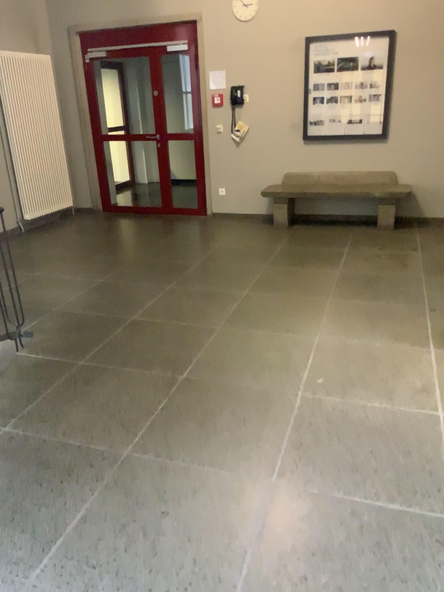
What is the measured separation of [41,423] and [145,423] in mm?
539

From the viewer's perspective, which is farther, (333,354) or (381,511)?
(333,354)

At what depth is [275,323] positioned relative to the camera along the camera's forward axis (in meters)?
3.44

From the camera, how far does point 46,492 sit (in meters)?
2.04

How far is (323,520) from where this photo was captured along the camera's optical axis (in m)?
1.83

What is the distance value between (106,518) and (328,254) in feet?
11.6

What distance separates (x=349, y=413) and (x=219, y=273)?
7.42 ft

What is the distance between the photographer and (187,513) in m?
1.90

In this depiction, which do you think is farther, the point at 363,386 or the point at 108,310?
the point at 108,310

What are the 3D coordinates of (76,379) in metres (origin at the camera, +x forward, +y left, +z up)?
(2.87, 0.85, -0.53)

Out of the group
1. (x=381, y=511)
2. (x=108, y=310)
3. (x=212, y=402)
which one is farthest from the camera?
(x=108, y=310)

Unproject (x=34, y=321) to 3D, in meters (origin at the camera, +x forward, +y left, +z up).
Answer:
(3.63, 1.39, -0.24)

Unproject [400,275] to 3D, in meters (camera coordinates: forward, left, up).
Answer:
(4.24, -1.56, 0.12)

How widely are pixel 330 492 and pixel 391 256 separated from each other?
321 centimetres

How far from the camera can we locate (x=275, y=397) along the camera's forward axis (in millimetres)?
2609

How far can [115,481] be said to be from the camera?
6.85 ft

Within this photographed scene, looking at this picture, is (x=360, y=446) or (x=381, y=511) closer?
(x=381, y=511)

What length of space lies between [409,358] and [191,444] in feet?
4.77

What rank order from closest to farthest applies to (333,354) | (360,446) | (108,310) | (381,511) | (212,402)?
(381,511) < (360,446) < (212,402) < (333,354) < (108,310)

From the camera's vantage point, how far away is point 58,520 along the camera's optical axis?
74.6 inches

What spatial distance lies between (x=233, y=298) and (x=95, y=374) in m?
1.38

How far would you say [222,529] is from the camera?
1.82 m

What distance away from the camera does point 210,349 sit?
10.3 feet
